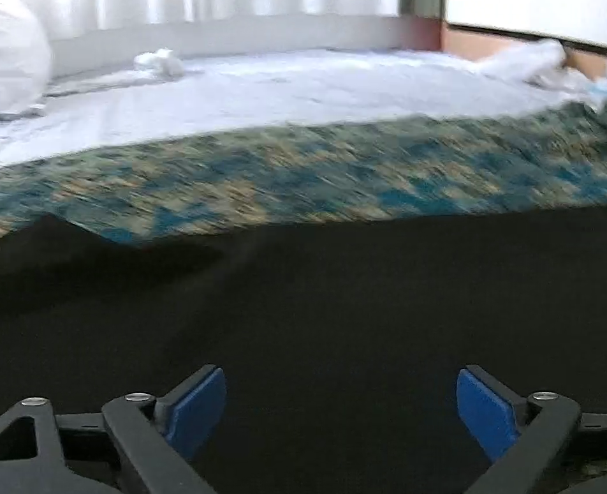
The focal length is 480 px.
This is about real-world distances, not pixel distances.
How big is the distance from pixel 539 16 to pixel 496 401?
1432mm

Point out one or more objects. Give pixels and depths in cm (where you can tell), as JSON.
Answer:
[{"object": "white sheet", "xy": [283, 85]}, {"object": "black pants", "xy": [347, 302], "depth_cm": 25.5}]

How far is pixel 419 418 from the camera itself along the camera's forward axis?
18.0 cm

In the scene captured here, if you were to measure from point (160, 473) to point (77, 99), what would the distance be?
110.0cm

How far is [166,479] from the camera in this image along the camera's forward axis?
0.067 meters

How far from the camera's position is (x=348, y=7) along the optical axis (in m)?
1.643

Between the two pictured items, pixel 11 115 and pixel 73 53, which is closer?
pixel 11 115

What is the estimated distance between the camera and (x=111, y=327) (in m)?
0.235

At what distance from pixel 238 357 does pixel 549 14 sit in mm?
1368

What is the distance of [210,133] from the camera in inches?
23.91

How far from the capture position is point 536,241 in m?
0.311

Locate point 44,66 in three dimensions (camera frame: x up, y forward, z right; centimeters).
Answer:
(49.2, 110.4, -71.9)

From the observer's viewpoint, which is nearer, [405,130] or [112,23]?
[405,130]

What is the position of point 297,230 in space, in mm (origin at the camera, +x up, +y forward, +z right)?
(12, 325, -4)

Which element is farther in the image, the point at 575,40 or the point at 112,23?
the point at 112,23

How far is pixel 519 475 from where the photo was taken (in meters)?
0.064

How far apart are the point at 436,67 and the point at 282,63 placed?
17.65 inches

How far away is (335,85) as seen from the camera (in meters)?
0.932
